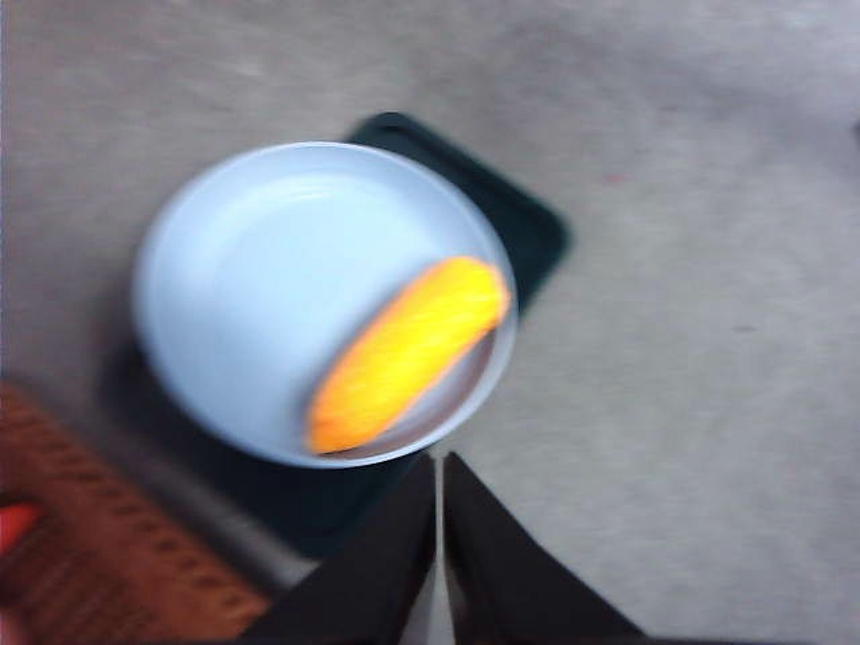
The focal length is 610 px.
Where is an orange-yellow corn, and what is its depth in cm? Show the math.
Position in the image: (444, 312)
Opposite edges: (308, 441), (491, 267)
Span in the image = sqrt((491 - 308)^2 + (441 - 267)^2) = 253 px
Real span: about 12.9 cm
Depth = focal length * real span / span in the image = 610 * 12.9 / 253 = 31.1 cm
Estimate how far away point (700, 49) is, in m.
0.515
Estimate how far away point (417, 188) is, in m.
0.371
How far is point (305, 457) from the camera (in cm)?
29.8
